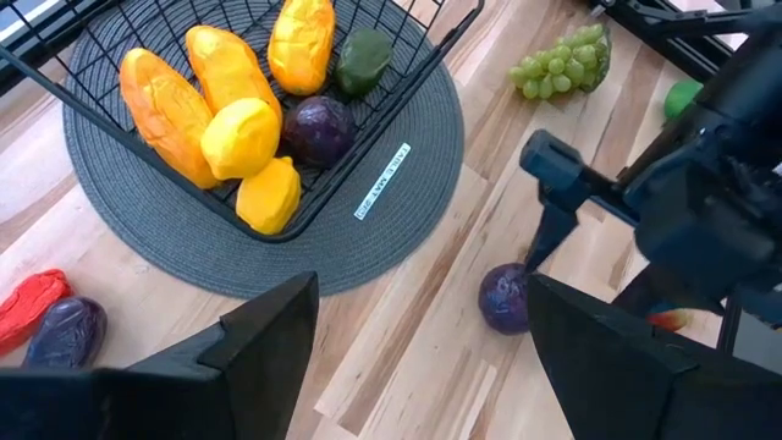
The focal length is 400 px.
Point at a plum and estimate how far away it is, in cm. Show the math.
Position in the image: (504, 285)
Opposite edges: (501, 266), (504, 334)
Size in pixels = √((504 − 501)² + (334 − 266)²) = 68 px
Physical size ≈ 6.2 cm
Distance from the camera = focal length × physical size / size in pixels = 400 × 6.2 / 68 = 36.5 cm
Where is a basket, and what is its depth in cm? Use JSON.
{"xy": [242, 20], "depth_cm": 40.3}
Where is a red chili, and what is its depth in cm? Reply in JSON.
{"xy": [44, 287], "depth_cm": 28.2}
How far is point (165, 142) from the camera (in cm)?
30.3
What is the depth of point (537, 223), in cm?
43.1
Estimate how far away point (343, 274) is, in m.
0.36
